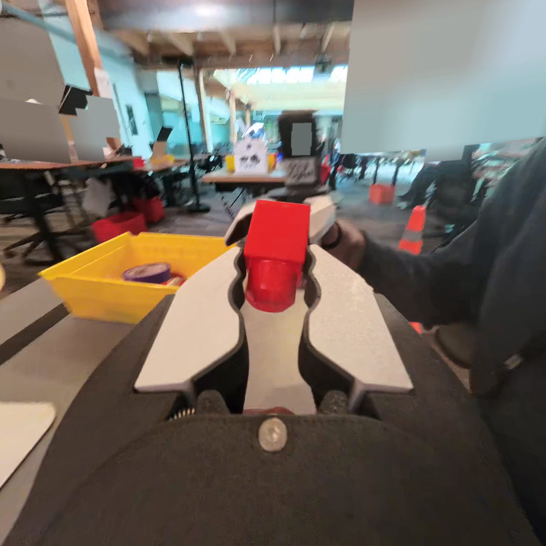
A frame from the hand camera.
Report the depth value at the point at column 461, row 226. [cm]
About 214.7 cm.
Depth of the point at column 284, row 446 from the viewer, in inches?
Close to 1.9 in.
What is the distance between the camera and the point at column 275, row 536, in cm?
It's 3.8 cm away.
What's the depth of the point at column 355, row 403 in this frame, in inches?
2.5 in, roughly.
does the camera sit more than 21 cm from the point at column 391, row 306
No.
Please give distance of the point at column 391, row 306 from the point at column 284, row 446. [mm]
Best guess: 60 mm.
